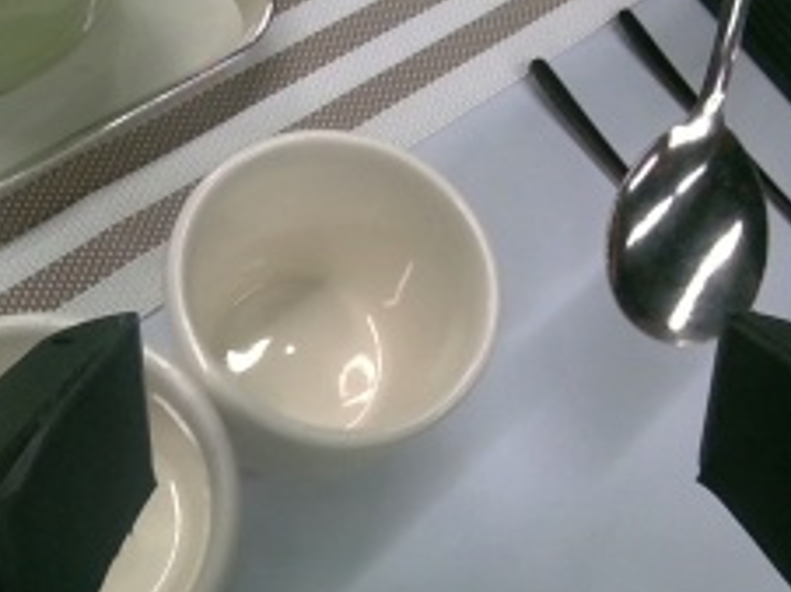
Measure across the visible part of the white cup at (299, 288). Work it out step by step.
Real size ≈ 6.1 cm
Endpoints: (166, 288), (498, 288)
Apparent size = 498 − 166 = 332 px
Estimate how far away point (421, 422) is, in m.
0.133
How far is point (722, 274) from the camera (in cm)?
16.4
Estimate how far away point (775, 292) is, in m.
0.244
